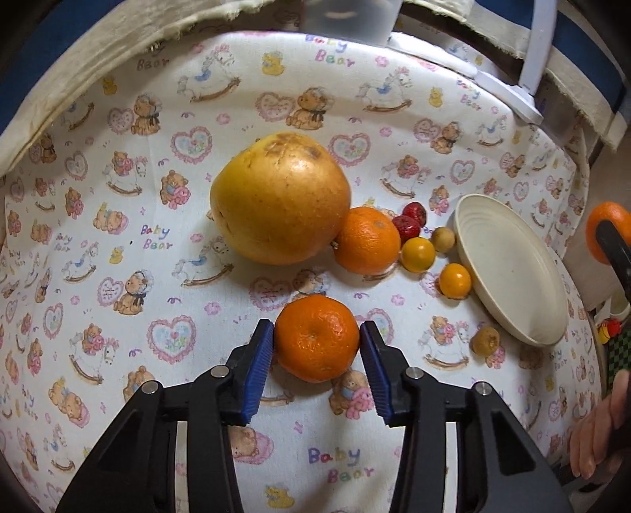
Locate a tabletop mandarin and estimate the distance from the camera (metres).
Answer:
[316, 337], 0.107 metres

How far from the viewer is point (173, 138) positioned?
0.15 metres

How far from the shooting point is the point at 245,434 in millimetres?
108

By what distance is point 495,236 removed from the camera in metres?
0.23

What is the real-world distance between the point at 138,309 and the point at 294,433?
13.2 cm

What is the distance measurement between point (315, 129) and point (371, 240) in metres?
0.10

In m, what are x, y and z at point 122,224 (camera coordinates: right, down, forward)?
(-0.178, -0.036, 0.172)

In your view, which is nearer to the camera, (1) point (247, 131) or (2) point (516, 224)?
(1) point (247, 131)

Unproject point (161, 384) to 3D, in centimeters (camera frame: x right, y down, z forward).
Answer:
(-5.2, 4.2, 6.3)

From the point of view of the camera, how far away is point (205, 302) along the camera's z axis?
0.492 ft

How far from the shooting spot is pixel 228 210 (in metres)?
0.12

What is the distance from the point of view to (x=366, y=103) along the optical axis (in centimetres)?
15.4

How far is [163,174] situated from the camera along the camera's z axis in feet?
0.56

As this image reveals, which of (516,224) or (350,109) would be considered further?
(516,224)

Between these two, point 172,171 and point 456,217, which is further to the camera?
point 456,217

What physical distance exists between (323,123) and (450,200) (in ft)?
0.55

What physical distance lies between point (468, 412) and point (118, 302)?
213 mm

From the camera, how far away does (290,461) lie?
102mm
